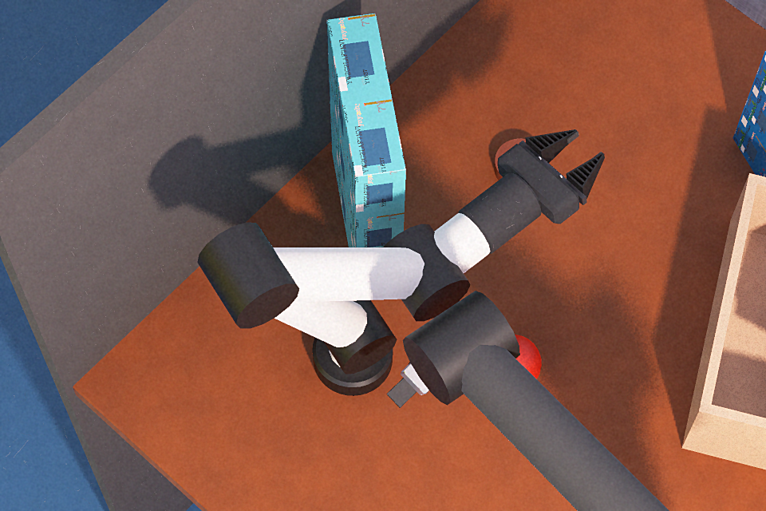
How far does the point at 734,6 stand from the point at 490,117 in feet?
1.36

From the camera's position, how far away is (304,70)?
2041 millimetres

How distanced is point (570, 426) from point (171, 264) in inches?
24.50

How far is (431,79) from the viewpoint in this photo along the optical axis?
2.29 m

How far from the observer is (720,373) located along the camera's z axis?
6.944 ft

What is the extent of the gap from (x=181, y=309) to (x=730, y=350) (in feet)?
2.11

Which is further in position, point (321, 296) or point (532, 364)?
point (532, 364)

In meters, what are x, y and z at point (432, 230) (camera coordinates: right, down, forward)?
(0.052, -0.026, 1.928)

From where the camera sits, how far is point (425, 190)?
7.279ft

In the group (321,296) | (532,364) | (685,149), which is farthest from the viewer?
(685,149)

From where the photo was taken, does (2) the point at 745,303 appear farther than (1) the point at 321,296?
Yes

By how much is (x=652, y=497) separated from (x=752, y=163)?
719 mm

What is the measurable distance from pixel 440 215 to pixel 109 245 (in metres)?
0.45

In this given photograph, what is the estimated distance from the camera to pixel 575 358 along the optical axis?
2126 mm

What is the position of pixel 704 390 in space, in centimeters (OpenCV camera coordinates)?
(34.8, 14.6, 198.3)

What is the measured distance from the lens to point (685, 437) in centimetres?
207.5

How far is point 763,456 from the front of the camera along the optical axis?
203.7 centimetres

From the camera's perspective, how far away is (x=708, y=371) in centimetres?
199.2

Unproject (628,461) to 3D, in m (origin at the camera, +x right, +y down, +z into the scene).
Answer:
(0.278, 0.233, 2.073)

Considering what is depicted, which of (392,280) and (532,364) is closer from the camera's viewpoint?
(392,280)

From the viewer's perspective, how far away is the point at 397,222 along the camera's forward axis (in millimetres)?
1999

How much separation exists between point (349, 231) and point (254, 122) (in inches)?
7.09

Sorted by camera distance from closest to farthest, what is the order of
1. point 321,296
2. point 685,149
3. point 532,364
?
1. point 321,296
2. point 532,364
3. point 685,149
